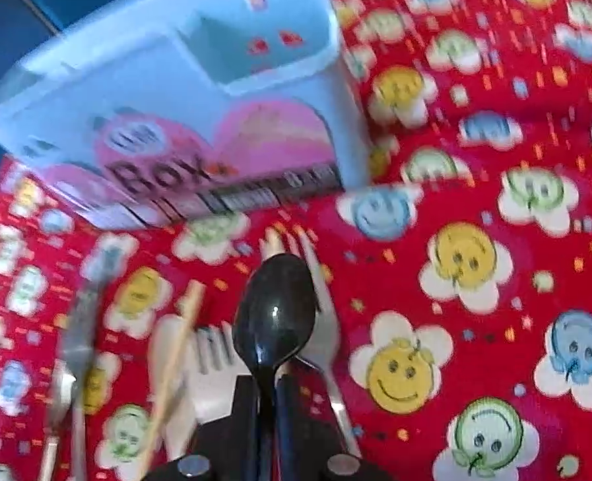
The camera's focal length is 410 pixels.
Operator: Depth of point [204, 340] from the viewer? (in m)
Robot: From where the picture was taken, point [204, 340] is about 0.169 meters away.
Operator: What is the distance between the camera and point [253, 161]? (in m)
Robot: Relative to the camera, point [253, 161] sits at a depth of 0.184 meters.
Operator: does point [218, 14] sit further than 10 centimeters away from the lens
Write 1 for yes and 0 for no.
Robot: 1
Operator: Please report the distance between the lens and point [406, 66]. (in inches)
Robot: In camera coordinates, point [406, 66] has a depth of 8.8 inches.
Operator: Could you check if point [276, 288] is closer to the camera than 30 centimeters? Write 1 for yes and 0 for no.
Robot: 1
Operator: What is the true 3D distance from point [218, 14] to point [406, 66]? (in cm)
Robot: The distance from point [218, 14] to point [406, 66] is 11.3 centimeters.
